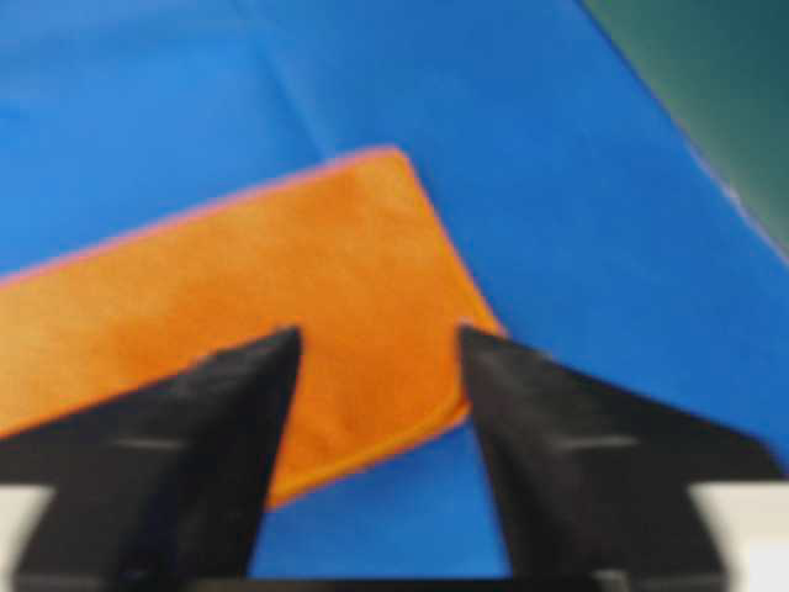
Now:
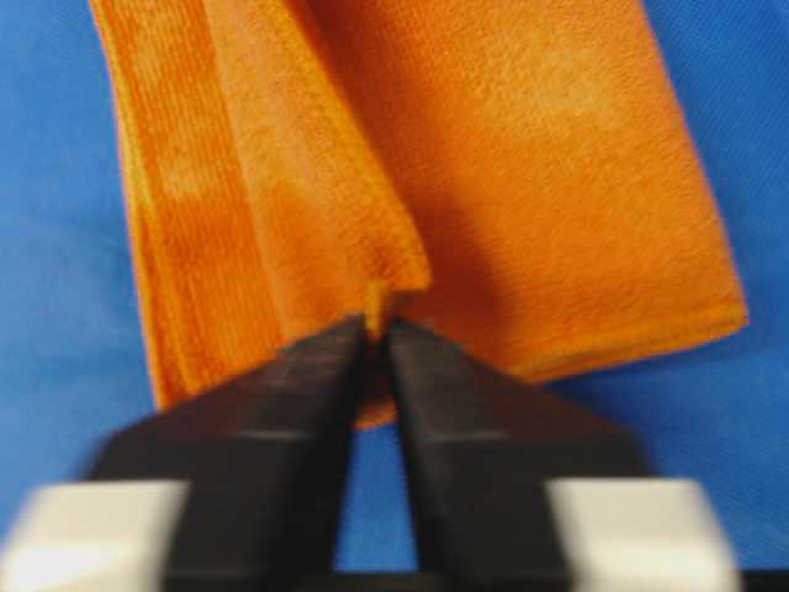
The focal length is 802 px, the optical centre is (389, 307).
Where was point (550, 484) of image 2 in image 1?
on the gripper
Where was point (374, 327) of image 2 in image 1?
moved
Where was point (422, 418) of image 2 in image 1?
on the gripper
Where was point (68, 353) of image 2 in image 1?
out of view
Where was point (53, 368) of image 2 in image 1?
out of view
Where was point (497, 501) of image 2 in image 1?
on the gripper
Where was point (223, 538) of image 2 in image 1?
on the gripper
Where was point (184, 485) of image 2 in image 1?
on the gripper
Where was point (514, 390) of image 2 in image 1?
on the gripper
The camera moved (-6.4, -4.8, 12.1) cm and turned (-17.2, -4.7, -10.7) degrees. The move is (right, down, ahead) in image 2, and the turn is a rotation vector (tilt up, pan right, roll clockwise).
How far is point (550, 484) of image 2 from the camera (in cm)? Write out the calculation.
In image 1: it moves with the camera, so can't triangulate
Depth ≈ 7.9 cm
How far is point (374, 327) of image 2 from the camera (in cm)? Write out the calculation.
In image 1: it moved, so can't triangulate
Depth ≈ 14.5 cm
